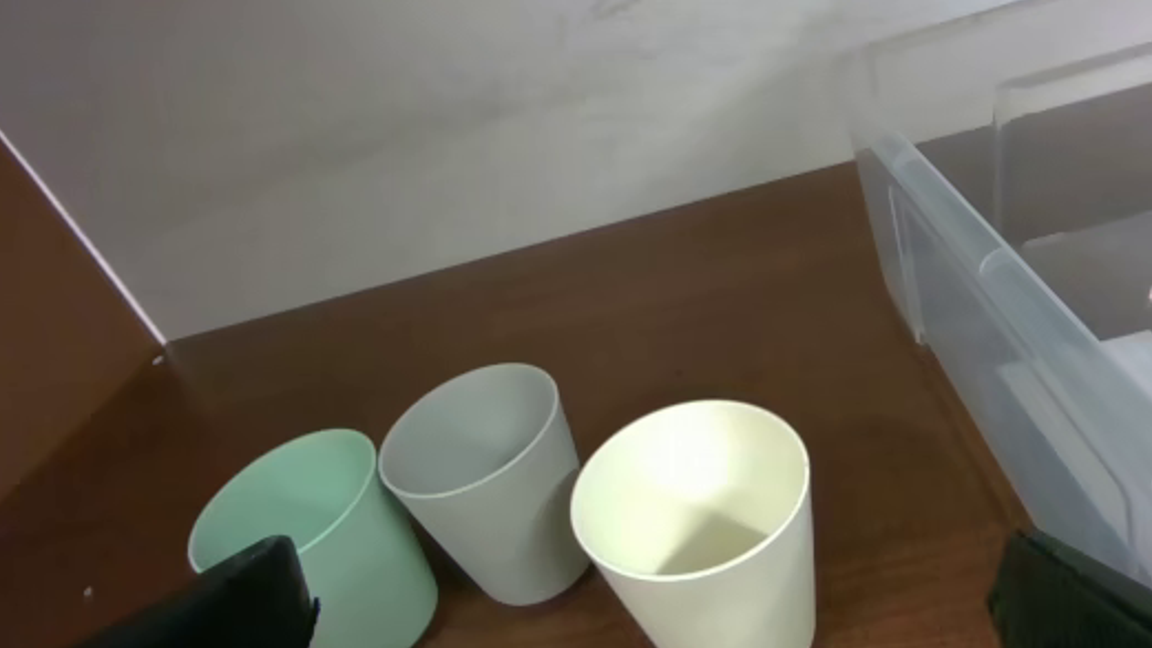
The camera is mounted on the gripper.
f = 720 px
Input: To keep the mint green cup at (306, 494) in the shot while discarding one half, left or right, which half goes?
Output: Right.
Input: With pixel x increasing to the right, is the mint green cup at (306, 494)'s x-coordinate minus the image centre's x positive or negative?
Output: Negative.
